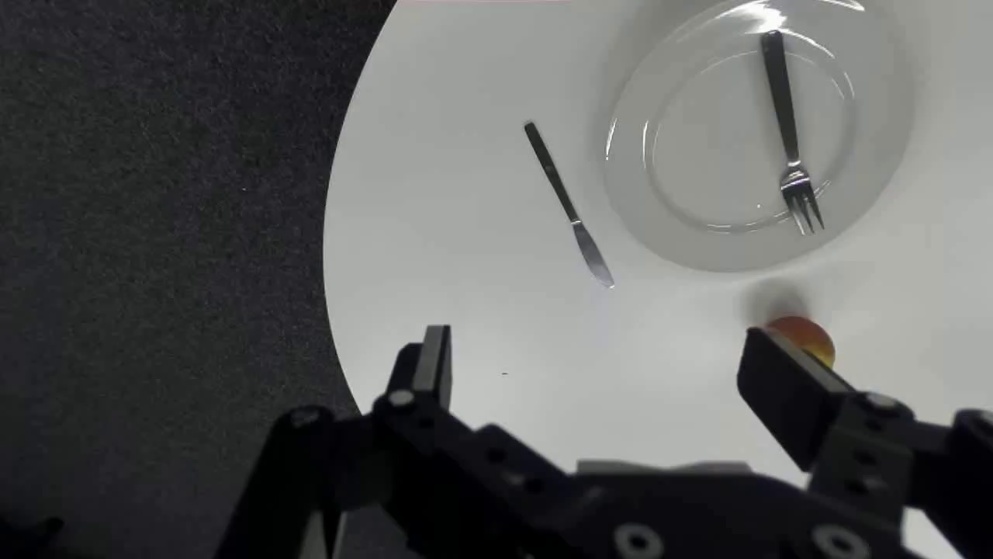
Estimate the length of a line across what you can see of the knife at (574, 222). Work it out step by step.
True span ≈ 20.0 cm
Endpoints: (525, 124), (608, 288)
Span in pixels = √((608 - 525)² + (288 - 124)²) = 184 px
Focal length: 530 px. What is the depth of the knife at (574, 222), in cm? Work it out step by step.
Depth = focal length · true span / span in pixels = 530 · 20.0 / 184 = 57.6 cm
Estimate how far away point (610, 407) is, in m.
0.675
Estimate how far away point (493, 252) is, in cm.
58.4
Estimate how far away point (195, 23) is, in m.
1.200
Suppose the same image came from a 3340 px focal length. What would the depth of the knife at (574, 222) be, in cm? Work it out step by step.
Depth = focal length · true span / span in pixels = 3340 · 20.0 / 184 = 363.0 cm
